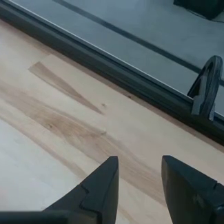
Question: whats the distance to the dark frame rail @ x=159, y=90 from the gripper fingers
Roughly is fine. Tell me briefly.
Answer: The fingertips are 0.16 metres from the dark frame rail @ x=159, y=90.

